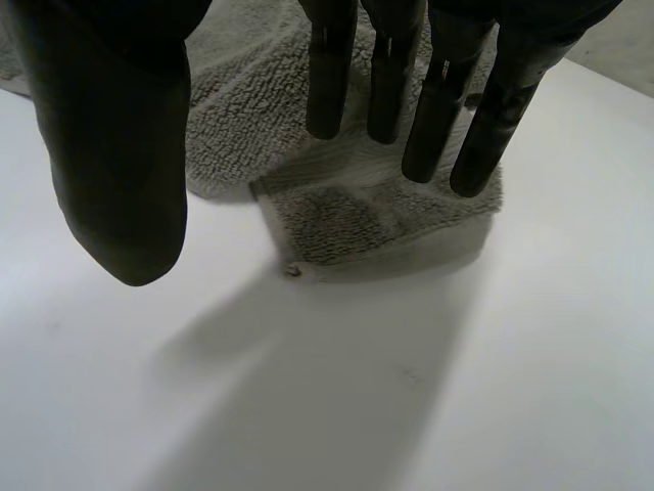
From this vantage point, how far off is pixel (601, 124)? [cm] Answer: 48 cm
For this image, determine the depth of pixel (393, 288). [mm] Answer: 277 mm
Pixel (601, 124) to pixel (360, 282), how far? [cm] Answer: 41 cm
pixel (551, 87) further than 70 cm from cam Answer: no
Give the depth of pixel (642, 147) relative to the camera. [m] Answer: 0.46 m
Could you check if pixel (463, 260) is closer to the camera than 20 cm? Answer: no
